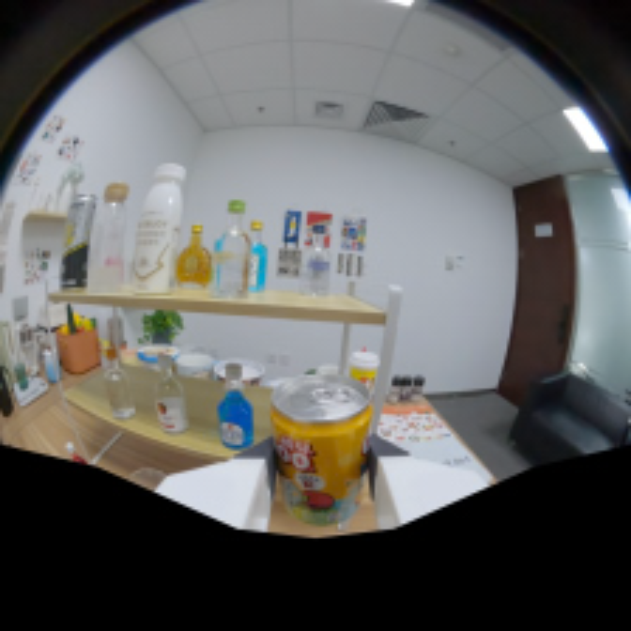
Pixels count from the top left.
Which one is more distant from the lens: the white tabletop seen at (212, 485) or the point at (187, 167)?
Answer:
point at (187, 167)
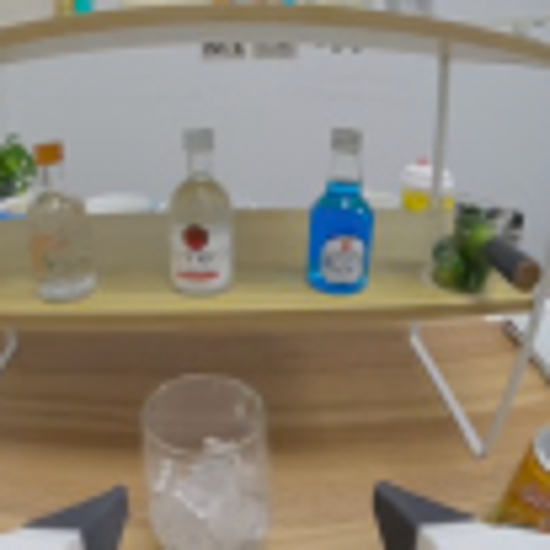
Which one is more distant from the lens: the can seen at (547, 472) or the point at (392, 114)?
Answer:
point at (392, 114)
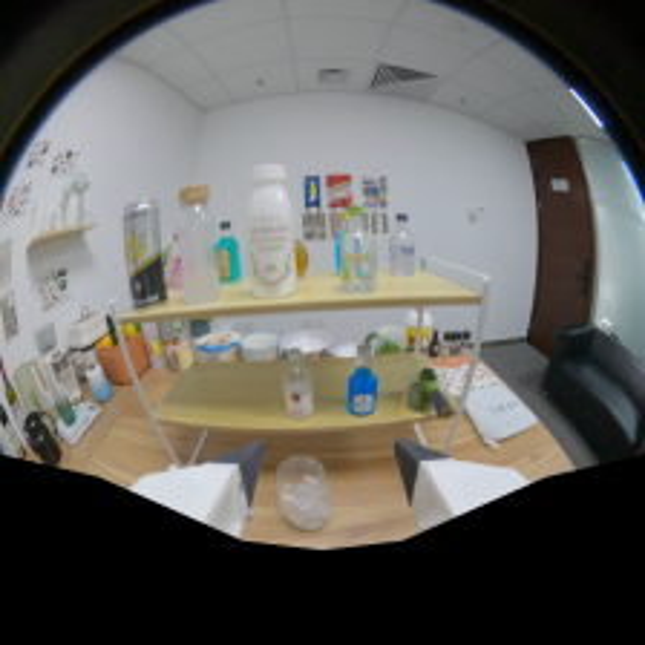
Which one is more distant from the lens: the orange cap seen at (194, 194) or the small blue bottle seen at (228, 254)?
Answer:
small blue bottle
